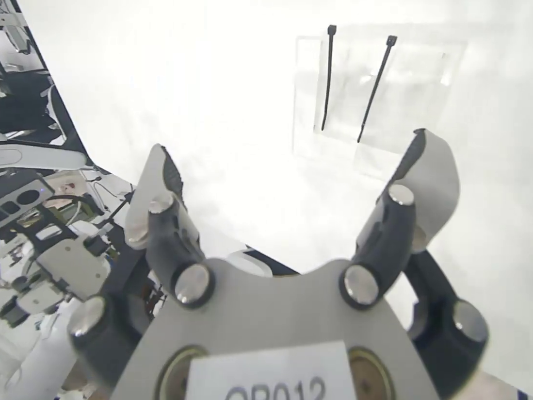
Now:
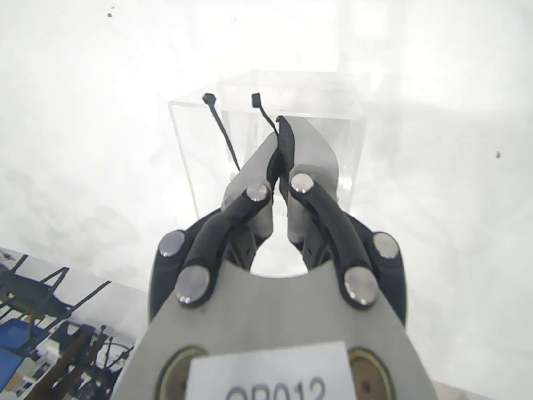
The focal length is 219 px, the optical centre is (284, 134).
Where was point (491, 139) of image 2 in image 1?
out of view
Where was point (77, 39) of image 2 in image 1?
[220, 2]
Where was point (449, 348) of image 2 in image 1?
[525, 326]
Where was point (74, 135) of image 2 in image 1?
[198, 82]
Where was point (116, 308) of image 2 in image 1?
hidden
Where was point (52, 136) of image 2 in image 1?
[182, 83]
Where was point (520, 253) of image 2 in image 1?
out of view
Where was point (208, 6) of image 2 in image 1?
out of view
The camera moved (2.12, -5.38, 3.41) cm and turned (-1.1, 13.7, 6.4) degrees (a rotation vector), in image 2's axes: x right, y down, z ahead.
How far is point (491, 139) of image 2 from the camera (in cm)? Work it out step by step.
In image 1: out of view, so can't triangulate
Estimated depth ≈ 11.5 cm
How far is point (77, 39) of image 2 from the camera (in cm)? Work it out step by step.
In image 1: (220, 2)
Lens distortion: too large to triangulate
Estimated depth ≈ 14.8 cm
